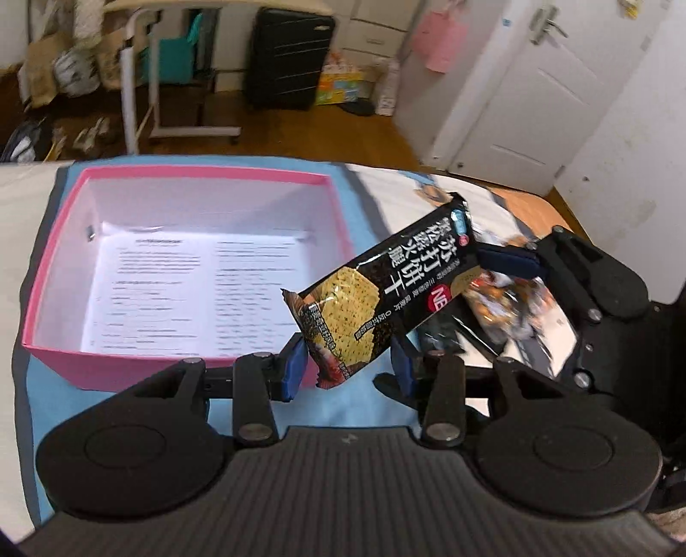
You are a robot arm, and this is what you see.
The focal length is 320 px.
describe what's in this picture A gripper holds a black snack packet beside a pink-edged box with printed paper inside, on a striped fabric surface in a room with a white door, a table and a suitcase behind.
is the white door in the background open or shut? looks shut
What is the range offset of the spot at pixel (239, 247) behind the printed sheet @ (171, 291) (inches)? It's 2.5 inches farther away.
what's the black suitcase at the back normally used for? It's used for carrying clothes and belongings when travelling.
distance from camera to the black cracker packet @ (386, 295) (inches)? Close to 6.2 inches.
